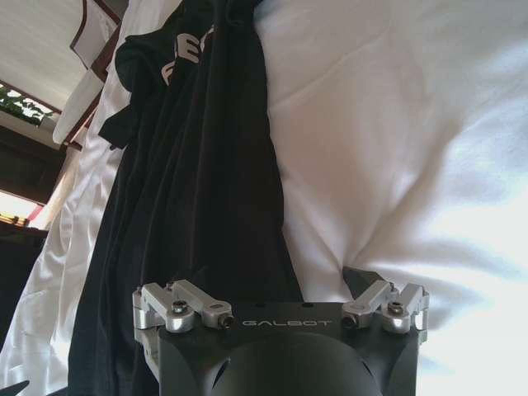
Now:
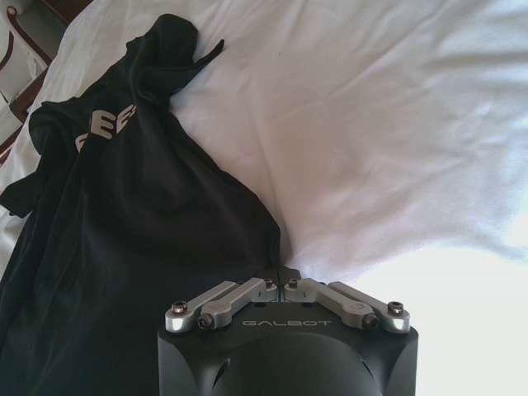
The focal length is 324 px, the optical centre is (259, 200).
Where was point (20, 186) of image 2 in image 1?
[117, 119]
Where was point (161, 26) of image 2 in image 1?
out of view
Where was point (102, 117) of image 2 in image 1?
[187, 40]
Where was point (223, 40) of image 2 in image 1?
out of view
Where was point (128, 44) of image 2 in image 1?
out of view
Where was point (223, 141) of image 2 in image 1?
[338, 29]
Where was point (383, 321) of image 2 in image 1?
on the gripper
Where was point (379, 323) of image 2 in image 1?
on the gripper
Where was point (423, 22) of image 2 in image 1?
out of view
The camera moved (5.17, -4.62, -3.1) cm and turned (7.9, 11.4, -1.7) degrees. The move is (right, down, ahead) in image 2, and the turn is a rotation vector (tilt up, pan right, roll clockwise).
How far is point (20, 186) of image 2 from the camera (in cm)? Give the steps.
Same point in image 1: (117, 119)
Lens distortion: small
Corrected for the turn = (117, 119) rotated by (-7.9, -11.4, 1.7) degrees = (39, 153)
Shift in y = 153 - 186 = -33 px
Pixels from centre = 153 - 200 = -47 px
Depth = (focal length × move down - pixels from centre × move ahead) / shift = (324 × (-4.62) - (-47) × (-3.1)) / (-33) = (-1496.88 - 145.7) / (-33) = -1642.58 / (-33) = 49.8 cm
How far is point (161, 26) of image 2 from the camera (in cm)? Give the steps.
Same point in image 1: out of view, so can't triangulate
Depth ≈ 54.9 cm
